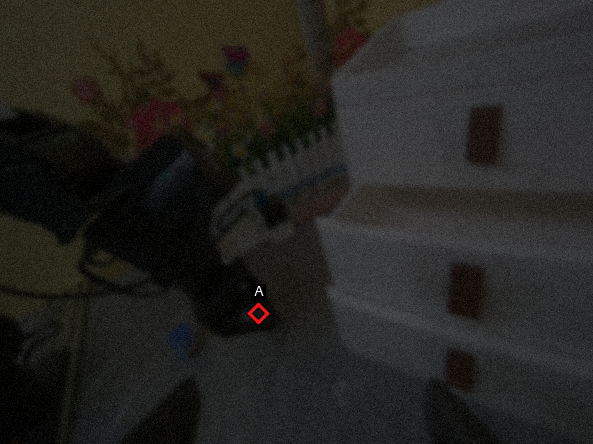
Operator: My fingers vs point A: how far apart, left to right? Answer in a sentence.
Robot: With respect to the gripper tips, the lateral displacement of point A is 6.3cm left.
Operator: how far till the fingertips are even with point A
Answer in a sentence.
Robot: Moving straight along its axis, the tool tip reaches the level of point A after 21.7cm.
